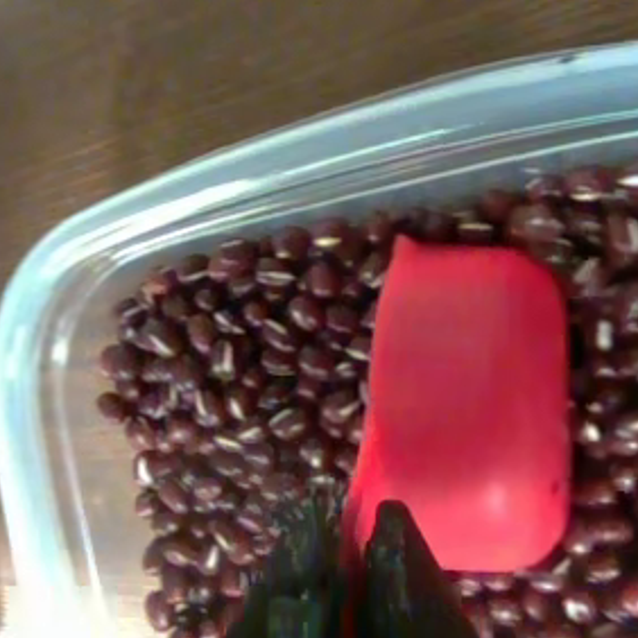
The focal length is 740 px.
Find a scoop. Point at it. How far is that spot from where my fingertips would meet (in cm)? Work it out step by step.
Where the fingertips would meet: pixel (362, 537), depth: about 9.5 cm
Scoop: pixel (464, 458), depth: about 10.6 cm
Forward = object depth - fingertip depth = 10.6 - 9.5 = 1.1 cm
Right of the fingertips: about 1.5 cm
Down from the fingertips: about -0.7 cm
Total distance = sqrt(forward^2 + right^2 + down^2) = sqrt(1.1^2 + 1.5^2 + (-0.7)^2) = 2.0 cm
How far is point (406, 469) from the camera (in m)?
0.108
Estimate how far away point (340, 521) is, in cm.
8.6
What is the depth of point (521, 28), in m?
0.160
